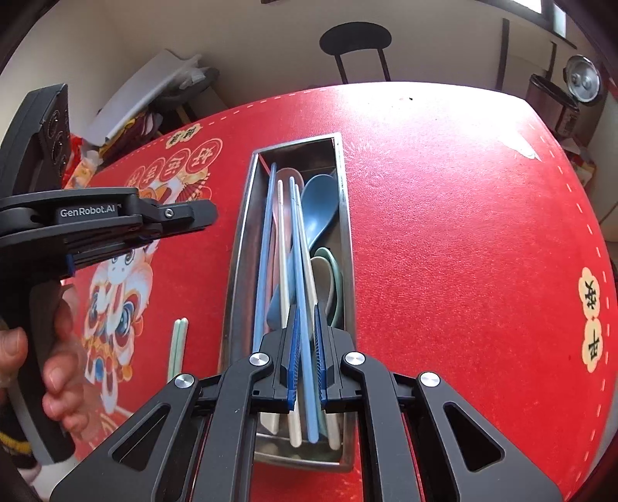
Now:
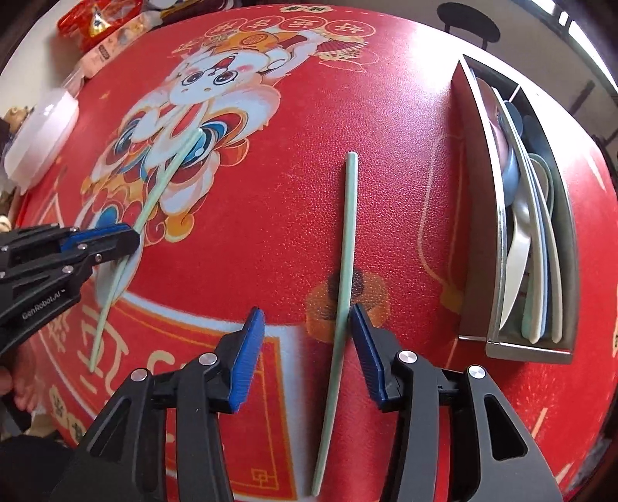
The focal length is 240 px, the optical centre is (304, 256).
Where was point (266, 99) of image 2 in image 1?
[146, 279]
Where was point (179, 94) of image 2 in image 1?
[112, 273]
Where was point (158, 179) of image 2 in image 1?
[114, 343]
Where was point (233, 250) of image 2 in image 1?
[147, 385]
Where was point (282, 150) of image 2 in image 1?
[155, 323]
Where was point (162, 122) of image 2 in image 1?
[107, 299]
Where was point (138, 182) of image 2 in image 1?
[106, 343]
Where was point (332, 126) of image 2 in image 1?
[174, 297]
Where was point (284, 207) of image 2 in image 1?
[159, 361]
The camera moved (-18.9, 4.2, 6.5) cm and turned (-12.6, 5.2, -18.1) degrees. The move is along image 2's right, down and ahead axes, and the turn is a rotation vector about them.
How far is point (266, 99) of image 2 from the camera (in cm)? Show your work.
Same point in image 1: (146, 279)
Lens distortion: too large to triangulate
Estimated depth ≈ 17.4 cm
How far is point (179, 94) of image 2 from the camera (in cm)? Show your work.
Same point in image 1: (112, 273)
Lens distortion: too large to triangulate
Estimated depth ≈ 19.3 cm
